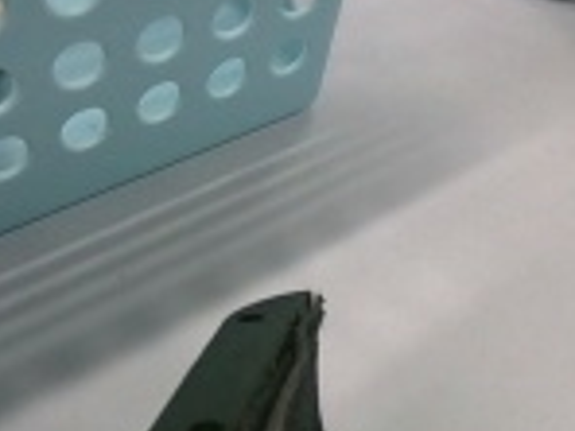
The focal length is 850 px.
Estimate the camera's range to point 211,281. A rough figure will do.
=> ~0.17m
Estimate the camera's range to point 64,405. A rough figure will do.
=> ~0.15m
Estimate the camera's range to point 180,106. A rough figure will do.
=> ~0.17m
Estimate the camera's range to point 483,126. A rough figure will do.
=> ~0.21m
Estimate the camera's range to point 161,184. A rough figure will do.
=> ~0.18m
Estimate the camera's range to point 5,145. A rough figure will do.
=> ~0.16m
